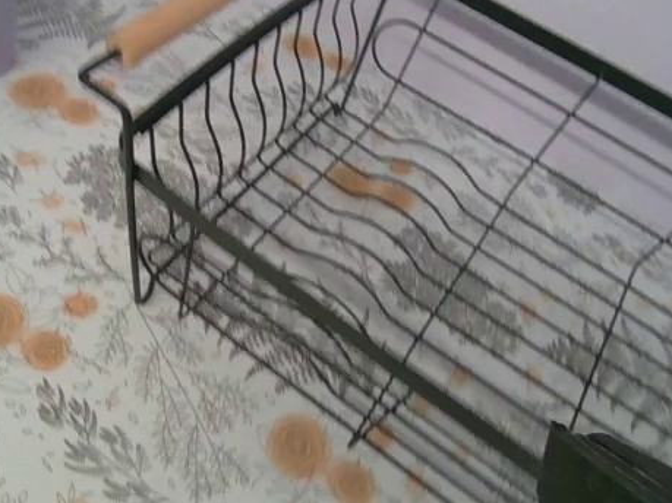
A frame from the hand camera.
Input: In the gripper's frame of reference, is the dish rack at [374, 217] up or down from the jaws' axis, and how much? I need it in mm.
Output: Move the gripper 128 mm down.
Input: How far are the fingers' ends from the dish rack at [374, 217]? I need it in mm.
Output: 448 mm from the fingertips.
